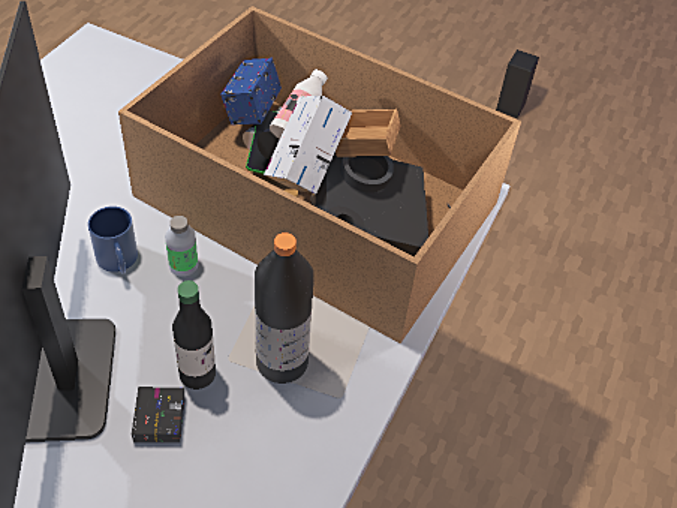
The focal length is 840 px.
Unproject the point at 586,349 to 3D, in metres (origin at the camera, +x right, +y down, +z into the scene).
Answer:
(0.706, 0.272, 2.430)

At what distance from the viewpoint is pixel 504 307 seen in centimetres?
250.4

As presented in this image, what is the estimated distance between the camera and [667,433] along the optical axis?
2278mm

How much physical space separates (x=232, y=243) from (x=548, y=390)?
1.17 metres

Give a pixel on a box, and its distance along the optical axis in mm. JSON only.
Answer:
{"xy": [252, 92], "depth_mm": 1624}

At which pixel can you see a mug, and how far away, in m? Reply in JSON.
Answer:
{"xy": [113, 248], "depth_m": 1.468}

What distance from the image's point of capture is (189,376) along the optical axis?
4.441 feet

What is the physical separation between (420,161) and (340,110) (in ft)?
0.98

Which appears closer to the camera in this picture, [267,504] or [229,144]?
[267,504]

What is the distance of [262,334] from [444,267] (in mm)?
370

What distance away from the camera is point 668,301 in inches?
100.65

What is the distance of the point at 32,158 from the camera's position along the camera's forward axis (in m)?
1.21

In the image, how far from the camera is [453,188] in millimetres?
1700

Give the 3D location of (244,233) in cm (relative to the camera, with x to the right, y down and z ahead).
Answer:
(-16.7, -3.8, 150.0)

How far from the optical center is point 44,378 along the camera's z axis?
136.6 centimetres

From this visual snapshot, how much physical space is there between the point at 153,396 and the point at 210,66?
66.6 centimetres

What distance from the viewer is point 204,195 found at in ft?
4.89
